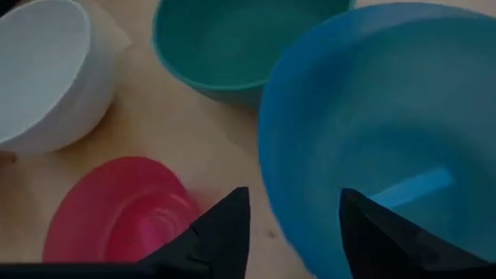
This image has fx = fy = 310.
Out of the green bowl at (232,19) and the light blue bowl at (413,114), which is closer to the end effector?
the light blue bowl
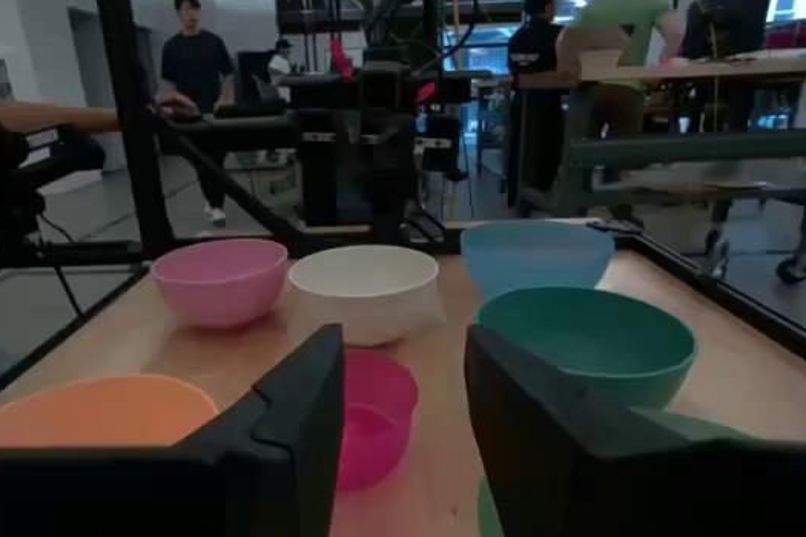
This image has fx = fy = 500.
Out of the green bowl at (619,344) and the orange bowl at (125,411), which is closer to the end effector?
the orange bowl
